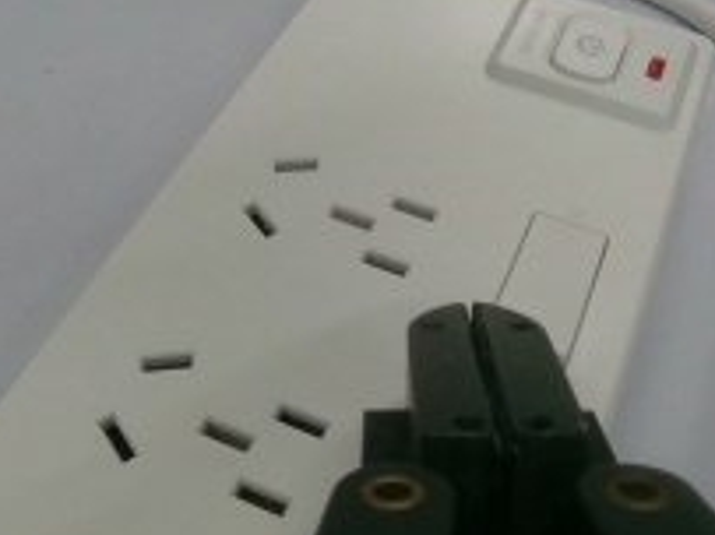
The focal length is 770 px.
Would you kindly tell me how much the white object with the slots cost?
I'm sorry, but the photo can't tell me what it cost.
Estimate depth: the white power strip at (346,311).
12.4 centimeters
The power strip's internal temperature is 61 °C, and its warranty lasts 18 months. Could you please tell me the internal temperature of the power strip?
61 °C
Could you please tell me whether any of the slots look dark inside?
Yes, some of the slots look dark inside.
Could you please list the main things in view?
A white power strip, a black gripper, part of a cable and a pale surface.
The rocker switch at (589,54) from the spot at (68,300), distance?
11.6 centimeters
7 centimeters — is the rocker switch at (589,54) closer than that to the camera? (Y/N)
N
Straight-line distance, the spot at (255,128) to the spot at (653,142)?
7.6 centimeters
